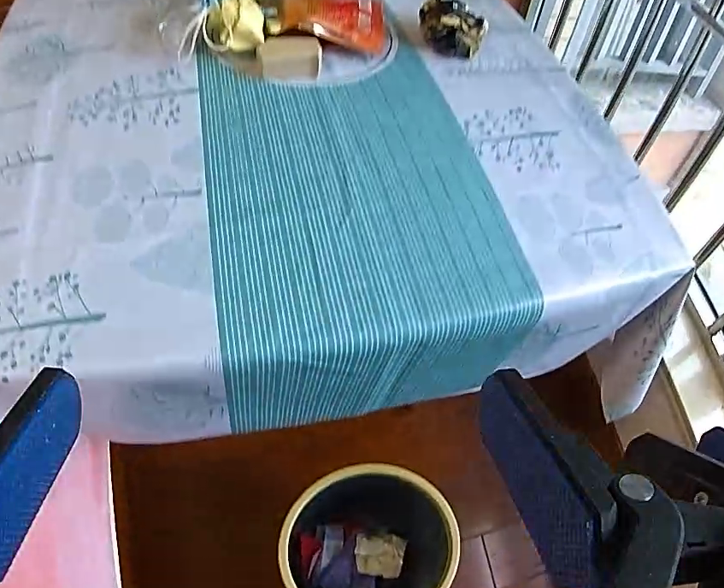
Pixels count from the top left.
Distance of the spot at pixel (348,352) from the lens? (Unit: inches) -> 13.3 inches
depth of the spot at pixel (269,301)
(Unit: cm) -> 34.0 centimetres
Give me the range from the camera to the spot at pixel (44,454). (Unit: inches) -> 3.5 inches
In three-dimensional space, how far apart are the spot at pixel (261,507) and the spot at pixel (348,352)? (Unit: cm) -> 65.9 centimetres
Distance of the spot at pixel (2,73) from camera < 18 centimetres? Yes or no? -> no
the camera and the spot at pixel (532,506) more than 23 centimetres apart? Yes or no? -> no
